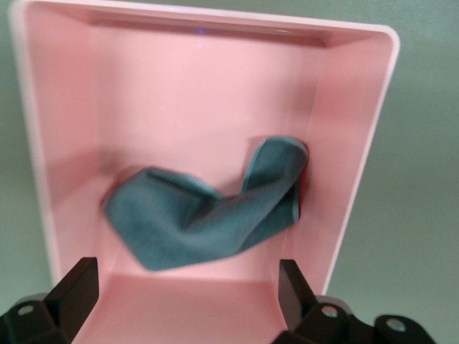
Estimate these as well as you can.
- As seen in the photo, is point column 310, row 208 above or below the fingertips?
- Point column 310, row 208 appears above the fingertips in the photo.
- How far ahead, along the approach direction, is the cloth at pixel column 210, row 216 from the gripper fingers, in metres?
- Roughly 0.151m.
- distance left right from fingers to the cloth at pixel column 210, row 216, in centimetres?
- Around 1.1cm to the right.
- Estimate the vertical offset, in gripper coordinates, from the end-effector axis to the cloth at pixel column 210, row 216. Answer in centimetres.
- Move 2.2cm down.
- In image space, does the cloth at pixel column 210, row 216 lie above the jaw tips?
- Yes.
